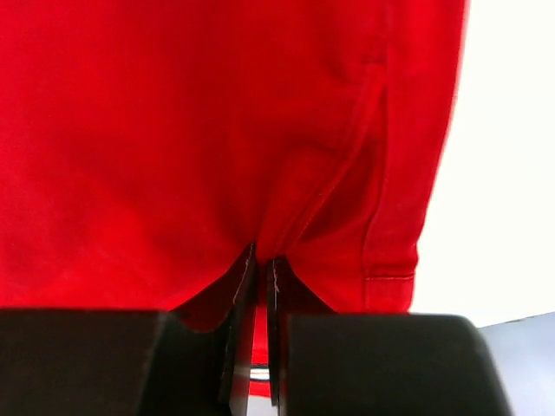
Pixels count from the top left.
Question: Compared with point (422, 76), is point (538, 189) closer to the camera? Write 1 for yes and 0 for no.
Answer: 0

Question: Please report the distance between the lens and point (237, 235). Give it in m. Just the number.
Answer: 0.138

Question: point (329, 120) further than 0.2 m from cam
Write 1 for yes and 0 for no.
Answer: 0

